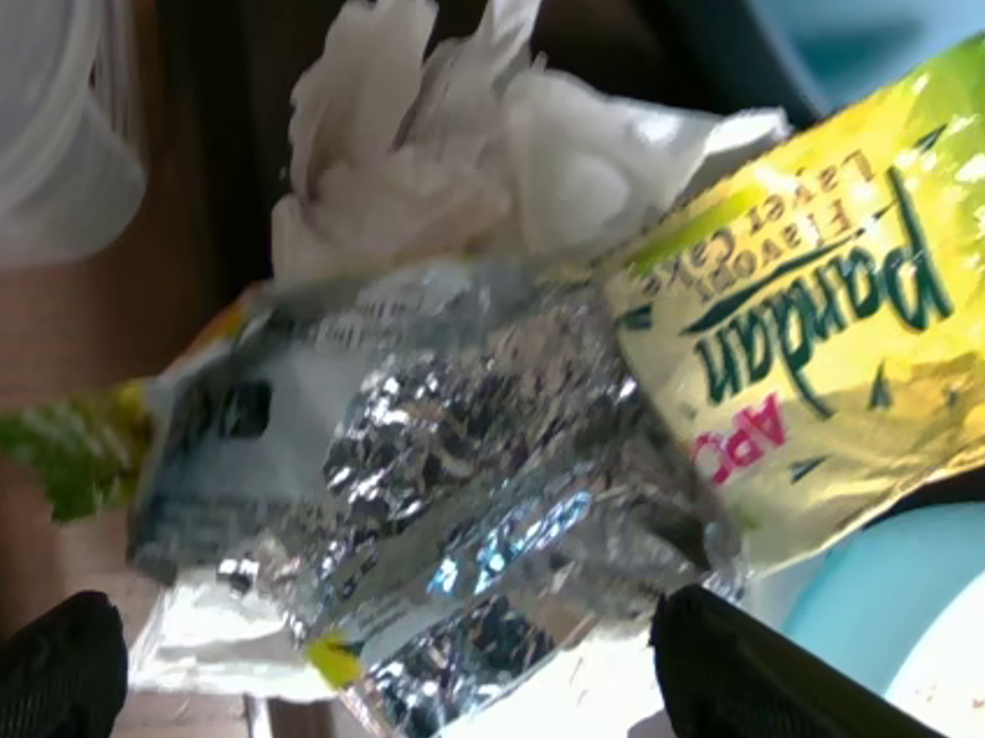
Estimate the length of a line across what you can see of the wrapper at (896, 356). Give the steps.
Actual size ≈ 5.3 cm
Opposite edges: (783, 145), (958, 470)
Size in the image = √((958 − 783)² + (470 − 145)²) = 369 px
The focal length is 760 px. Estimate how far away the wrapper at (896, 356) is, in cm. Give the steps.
Distance from the camera = focal length × actual size ÷ size in the image = 760 × 5.3 ÷ 369 = 10.9 cm
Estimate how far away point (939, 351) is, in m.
0.108
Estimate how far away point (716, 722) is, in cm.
8.2
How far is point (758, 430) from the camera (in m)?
0.109
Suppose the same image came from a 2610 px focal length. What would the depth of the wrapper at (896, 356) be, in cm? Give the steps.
Distance from the camera = focal length × actual size ÷ size in the image = 2610 × 5.3 ÷ 369 = 37.5 cm
